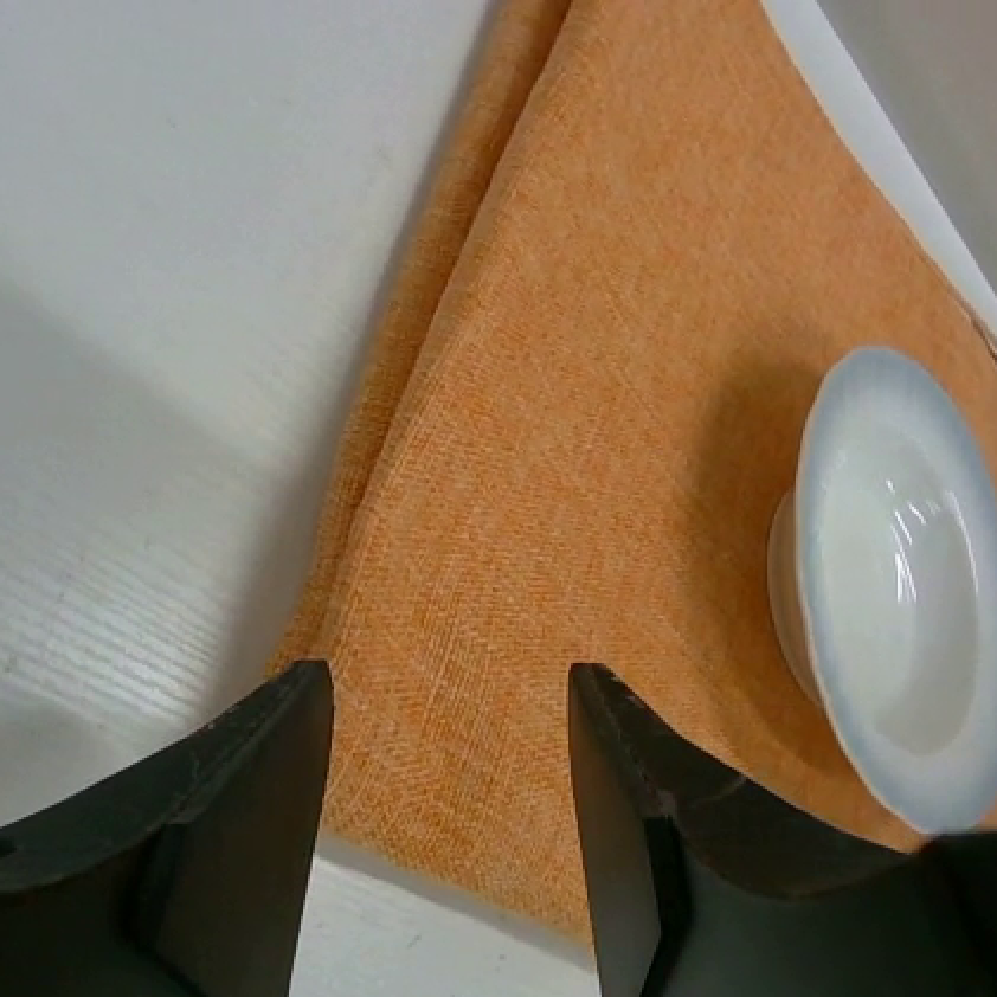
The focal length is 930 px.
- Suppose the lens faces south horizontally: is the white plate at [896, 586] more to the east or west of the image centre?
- west
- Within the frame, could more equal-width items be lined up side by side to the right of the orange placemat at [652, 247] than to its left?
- no
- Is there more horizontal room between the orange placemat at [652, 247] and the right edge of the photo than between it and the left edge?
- no
